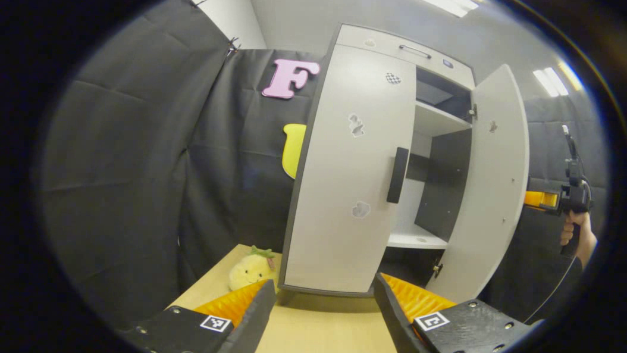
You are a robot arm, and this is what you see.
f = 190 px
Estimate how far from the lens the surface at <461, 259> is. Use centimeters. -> 40.0 centimeters or so.
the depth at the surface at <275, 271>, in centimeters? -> Maybe 60.2 centimeters.
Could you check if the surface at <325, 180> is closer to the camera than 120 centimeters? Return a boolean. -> true
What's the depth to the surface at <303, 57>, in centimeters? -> The camera is 98.4 centimeters from the surface at <303, 57>.
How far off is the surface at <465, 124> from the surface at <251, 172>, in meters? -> Around 0.996 meters.
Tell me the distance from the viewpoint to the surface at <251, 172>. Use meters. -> I'd estimate 0.972 meters.
